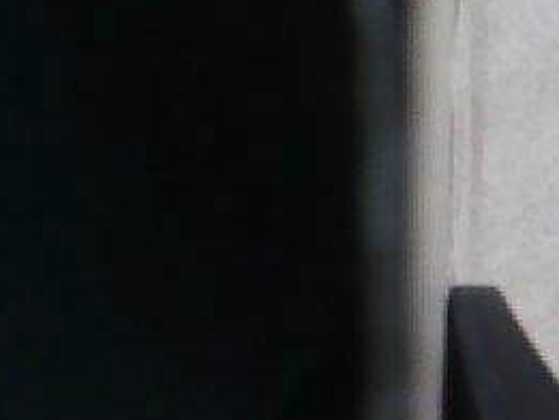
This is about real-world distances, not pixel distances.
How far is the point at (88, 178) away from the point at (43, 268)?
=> 12 millimeters
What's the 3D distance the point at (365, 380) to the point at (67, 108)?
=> 47 millimeters
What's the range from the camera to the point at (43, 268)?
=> 129 millimeters
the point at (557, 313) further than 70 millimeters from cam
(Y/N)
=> Y
